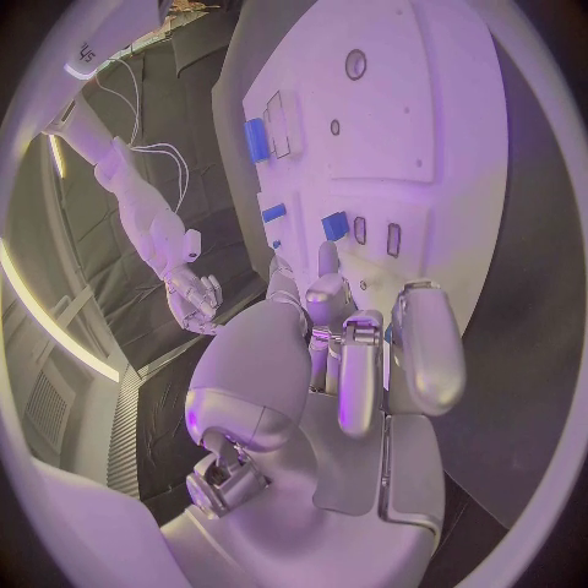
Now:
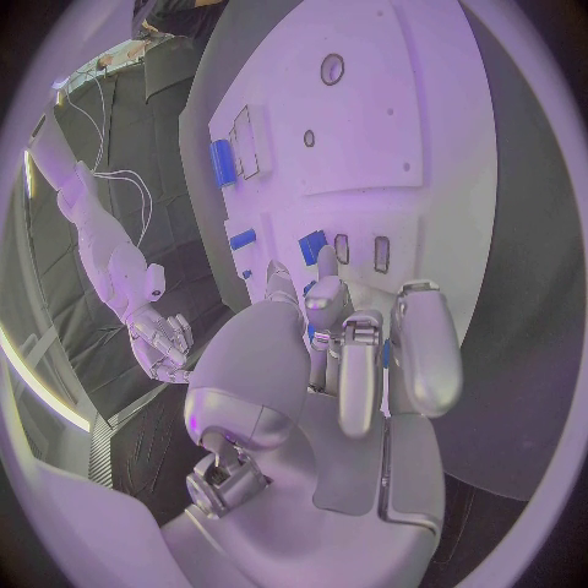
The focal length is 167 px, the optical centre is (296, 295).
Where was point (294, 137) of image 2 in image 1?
[322, 124]
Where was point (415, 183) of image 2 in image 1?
[427, 178]
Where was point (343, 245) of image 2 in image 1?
[361, 227]
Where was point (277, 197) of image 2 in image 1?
[306, 177]
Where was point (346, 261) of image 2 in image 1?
[363, 242]
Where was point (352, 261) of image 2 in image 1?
[368, 242]
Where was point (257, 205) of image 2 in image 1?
[289, 182]
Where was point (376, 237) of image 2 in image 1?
[390, 223]
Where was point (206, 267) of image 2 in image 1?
[238, 234]
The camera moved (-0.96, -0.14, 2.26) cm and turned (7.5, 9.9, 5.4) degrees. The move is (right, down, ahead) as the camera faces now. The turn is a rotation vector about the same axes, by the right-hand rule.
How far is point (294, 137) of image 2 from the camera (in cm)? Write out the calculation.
In image 1: (322, 124)
Lens distortion: too large to triangulate
Depth ≈ 13.2 cm
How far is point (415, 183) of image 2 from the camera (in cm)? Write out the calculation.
In image 1: (427, 178)
Lens distortion: too large to triangulate
Depth ≈ 8.0 cm
